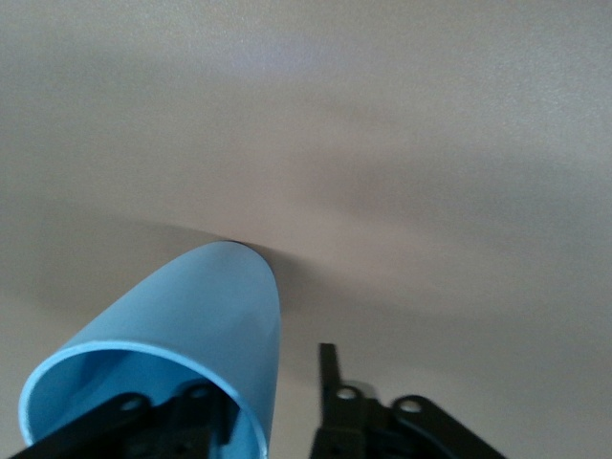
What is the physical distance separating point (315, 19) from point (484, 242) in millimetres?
137

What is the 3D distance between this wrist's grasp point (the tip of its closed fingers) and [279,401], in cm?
9.2

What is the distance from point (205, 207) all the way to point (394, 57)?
0.12 meters

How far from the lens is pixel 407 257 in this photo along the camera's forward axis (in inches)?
7.83

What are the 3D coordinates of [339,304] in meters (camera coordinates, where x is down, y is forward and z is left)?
(0.042, 0.212, -0.018)

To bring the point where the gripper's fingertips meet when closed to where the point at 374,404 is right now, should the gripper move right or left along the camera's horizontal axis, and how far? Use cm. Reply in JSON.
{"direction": "right", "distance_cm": 3.2}

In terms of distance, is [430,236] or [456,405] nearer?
[430,236]

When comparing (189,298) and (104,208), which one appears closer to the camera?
(189,298)

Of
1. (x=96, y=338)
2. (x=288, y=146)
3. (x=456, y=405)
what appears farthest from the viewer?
(x=456, y=405)

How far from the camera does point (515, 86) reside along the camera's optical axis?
16.6cm

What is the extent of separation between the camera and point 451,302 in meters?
0.21

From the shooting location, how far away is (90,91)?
0.18 metres

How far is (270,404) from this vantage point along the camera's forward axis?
12.3cm

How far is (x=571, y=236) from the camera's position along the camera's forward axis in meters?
0.19

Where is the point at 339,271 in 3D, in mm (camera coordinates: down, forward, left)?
(22, 204, -17)

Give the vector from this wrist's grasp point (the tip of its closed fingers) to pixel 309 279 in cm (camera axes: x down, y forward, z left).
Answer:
(-3.3, 4.3, -1.1)

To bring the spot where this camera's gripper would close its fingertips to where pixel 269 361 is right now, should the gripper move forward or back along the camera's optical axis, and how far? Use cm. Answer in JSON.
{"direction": "back", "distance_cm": 3.2}

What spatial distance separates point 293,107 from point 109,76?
0.09 m

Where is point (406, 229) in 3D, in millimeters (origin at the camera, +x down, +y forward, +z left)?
(-1, 193, -51)

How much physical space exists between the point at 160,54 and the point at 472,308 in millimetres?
208

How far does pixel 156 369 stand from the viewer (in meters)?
0.17

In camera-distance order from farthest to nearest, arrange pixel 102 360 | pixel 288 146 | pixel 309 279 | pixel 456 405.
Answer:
pixel 456 405
pixel 309 279
pixel 288 146
pixel 102 360

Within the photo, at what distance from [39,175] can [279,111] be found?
5.24 inches

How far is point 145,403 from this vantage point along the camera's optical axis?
112mm

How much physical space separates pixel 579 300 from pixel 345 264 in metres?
0.13

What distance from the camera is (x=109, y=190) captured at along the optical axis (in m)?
0.20

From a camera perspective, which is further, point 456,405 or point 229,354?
point 456,405
